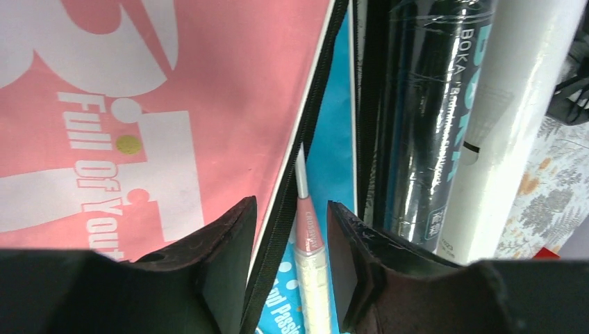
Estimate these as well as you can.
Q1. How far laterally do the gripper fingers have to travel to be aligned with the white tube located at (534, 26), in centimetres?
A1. 17.6 cm right

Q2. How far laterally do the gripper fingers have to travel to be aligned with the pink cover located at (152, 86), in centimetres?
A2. 6.7 cm left

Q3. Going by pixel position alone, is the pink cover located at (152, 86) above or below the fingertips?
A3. Above

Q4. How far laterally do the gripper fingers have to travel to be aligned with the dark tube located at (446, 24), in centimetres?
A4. 9.3 cm right

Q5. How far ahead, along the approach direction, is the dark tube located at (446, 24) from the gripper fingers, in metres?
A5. 0.099 m

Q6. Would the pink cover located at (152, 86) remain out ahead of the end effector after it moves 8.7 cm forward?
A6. Nope

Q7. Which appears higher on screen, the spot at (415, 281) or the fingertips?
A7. The fingertips

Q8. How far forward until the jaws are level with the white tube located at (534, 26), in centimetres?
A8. 13.8 cm

